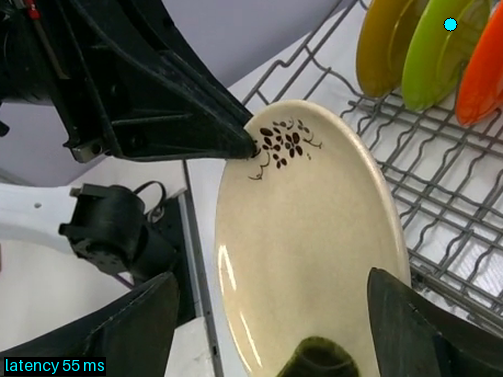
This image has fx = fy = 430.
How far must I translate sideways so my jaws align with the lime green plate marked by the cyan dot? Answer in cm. Right by 14.8 cm
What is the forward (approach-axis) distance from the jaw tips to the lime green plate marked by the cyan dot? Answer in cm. 28.9 cm
